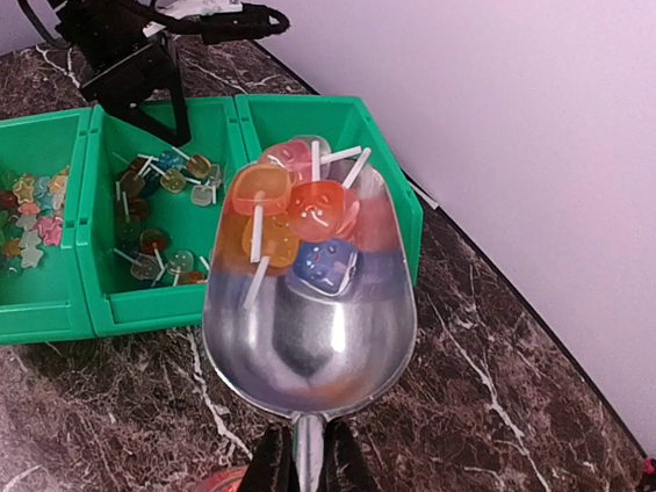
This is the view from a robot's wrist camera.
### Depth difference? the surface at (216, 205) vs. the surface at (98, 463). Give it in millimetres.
About 100 mm

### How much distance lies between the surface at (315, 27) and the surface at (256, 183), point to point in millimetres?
About 547 mm

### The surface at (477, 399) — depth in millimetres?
About 375 mm

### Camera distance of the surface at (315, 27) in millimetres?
About 568 mm

